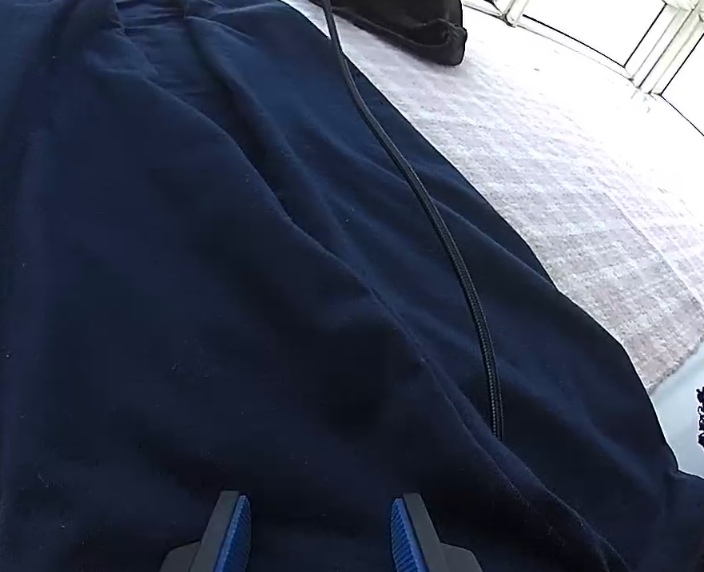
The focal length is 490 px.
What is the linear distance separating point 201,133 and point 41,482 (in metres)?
0.14

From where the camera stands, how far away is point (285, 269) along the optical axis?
5.72 inches

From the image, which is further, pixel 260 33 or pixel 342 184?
pixel 260 33

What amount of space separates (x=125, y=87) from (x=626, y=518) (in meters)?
0.27

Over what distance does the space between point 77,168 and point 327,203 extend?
0.318ft

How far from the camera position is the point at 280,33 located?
0.29 metres

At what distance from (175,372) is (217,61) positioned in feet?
0.62

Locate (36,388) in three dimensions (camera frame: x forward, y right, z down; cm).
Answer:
(10.3, -7.9, 2.3)

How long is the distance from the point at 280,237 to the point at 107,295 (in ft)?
0.18

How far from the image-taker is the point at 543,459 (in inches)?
5.83

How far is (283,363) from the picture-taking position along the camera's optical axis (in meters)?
0.13

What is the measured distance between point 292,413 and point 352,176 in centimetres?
12.0

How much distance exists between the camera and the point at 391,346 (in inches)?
5.28

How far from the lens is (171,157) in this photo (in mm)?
168

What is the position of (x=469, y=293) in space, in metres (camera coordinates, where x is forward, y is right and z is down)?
(0.181, 0.044, 0.002)

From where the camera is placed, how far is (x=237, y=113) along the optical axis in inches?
8.46

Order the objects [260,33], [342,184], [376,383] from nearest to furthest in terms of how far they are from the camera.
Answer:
1. [376,383]
2. [342,184]
3. [260,33]

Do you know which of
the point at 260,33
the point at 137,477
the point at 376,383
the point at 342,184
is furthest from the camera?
the point at 260,33

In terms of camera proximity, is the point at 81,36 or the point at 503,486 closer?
the point at 503,486

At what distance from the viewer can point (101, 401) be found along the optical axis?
0.357 feet

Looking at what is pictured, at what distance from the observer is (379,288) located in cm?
17.1

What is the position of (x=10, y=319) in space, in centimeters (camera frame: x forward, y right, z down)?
(11.4, -9.5, 0.6)
